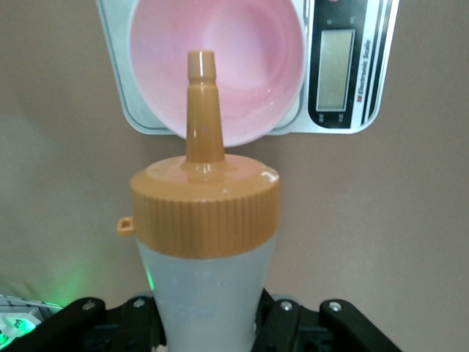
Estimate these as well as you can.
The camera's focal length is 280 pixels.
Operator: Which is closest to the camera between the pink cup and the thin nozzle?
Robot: the thin nozzle
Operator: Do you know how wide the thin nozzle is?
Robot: 1.1 cm
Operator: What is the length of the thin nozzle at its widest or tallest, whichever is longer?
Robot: 3.6 cm
